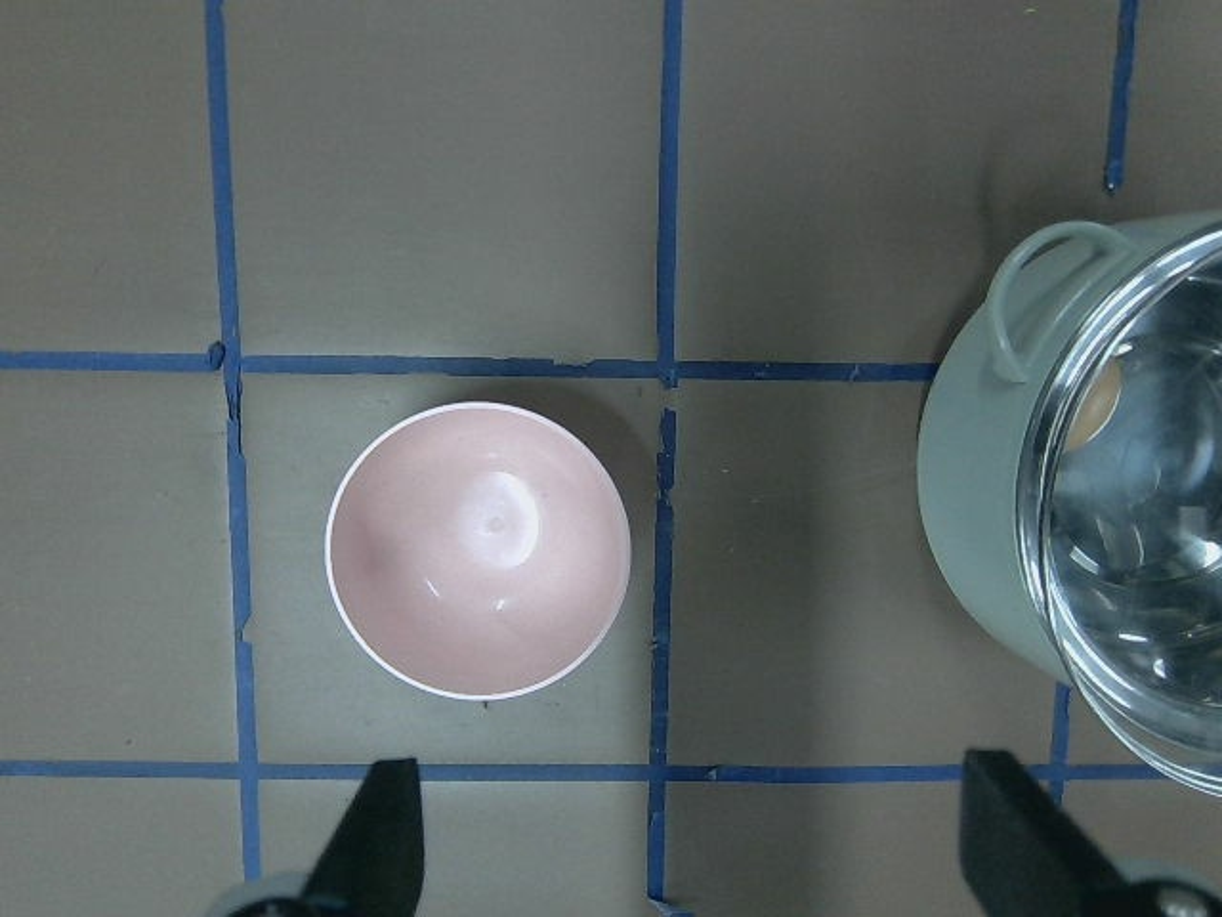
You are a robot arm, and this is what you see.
Rotate the picture 90 degrees clockwise: which edge, bottom or top, is the lid now closer to?
A. top
B. bottom
B

If the image were mistakenly rotated 180 degrees, which side of centre would the lid land on, right or left?
A. right
B. left
B

